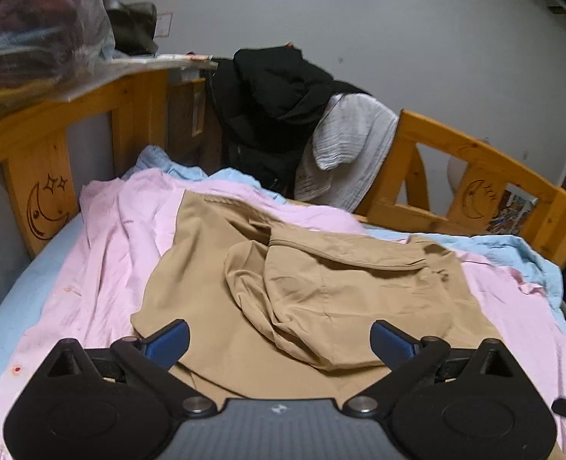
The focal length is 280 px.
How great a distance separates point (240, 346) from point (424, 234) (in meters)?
0.464

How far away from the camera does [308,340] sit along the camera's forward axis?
268 mm

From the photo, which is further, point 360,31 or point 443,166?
point 443,166

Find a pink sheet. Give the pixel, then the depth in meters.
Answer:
(105, 256), 0.329 meters

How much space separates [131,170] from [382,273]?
49.4 centimetres

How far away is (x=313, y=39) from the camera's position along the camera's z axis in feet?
5.577

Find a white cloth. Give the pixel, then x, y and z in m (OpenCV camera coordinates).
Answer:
(346, 149), at (0.209, -0.267, 0.899)

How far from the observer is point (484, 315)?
1.203ft

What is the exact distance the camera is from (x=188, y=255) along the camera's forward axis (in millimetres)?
329

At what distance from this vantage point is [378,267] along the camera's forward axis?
14.32 inches

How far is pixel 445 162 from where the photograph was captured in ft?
6.524

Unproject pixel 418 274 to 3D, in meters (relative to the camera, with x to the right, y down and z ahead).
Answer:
(0.201, 0.064, 0.383)

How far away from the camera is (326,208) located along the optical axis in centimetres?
51.6

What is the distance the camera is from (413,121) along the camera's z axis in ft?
1.589

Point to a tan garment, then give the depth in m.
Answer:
[315, 287], 0.324 m

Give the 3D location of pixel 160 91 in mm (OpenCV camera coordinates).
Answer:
(-253, -293, 502)

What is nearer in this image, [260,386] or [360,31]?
[260,386]

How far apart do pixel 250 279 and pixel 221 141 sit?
2.235 ft

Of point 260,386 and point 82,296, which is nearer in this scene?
point 260,386

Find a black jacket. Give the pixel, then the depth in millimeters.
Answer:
(277,115), 714 millimeters

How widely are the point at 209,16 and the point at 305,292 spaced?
224.1 cm
